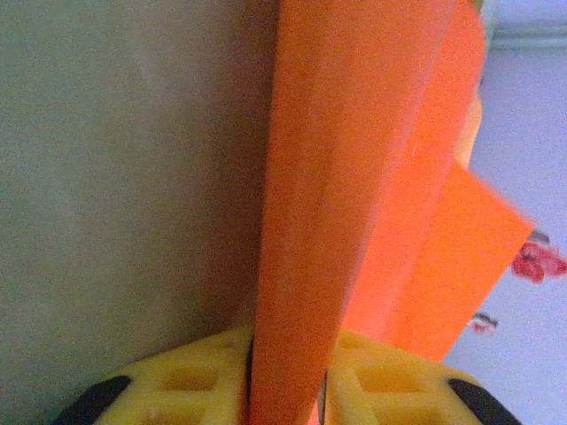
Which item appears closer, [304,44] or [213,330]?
[304,44]

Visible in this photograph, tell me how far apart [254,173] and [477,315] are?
2.142 ft

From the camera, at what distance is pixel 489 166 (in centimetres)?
61.3

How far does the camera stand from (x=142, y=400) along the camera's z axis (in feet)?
0.190

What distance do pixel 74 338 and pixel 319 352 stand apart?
43 mm

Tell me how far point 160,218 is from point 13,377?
3.3 cm

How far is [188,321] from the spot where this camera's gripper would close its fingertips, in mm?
28

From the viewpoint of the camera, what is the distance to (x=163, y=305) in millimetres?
74

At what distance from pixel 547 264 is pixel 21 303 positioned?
2.288 ft

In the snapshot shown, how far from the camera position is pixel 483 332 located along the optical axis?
0.602 m

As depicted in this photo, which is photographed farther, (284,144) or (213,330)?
(213,330)

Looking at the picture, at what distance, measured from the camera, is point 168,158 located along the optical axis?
2.62 inches

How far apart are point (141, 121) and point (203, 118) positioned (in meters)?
0.015

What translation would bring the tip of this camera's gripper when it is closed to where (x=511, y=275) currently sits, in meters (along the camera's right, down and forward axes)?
(0.386, 0.078, 0.490)

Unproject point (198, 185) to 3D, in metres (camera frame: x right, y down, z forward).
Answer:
(-0.018, -0.006, 0.075)

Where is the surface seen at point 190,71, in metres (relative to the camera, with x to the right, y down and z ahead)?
(-0.018, -0.027, 0.067)

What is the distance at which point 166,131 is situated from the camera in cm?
6.5

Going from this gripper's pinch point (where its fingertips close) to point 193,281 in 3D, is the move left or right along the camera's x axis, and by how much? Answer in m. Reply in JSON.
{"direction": "left", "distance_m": 0.022}

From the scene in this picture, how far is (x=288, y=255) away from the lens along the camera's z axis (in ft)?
0.204

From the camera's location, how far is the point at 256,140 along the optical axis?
8.8 cm

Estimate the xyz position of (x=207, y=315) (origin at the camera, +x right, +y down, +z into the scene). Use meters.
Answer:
(-0.019, 0.026, 0.087)

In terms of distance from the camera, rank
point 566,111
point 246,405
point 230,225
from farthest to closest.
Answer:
point 566,111
point 230,225
point 246,405

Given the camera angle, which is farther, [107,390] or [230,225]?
[230,225]

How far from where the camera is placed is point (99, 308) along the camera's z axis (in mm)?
61

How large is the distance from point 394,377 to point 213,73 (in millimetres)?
72

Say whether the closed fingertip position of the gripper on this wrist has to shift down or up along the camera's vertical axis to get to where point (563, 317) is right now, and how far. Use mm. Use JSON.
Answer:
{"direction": "down", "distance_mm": 137}

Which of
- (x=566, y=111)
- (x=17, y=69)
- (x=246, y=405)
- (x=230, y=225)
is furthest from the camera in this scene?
(x=566, y=111)
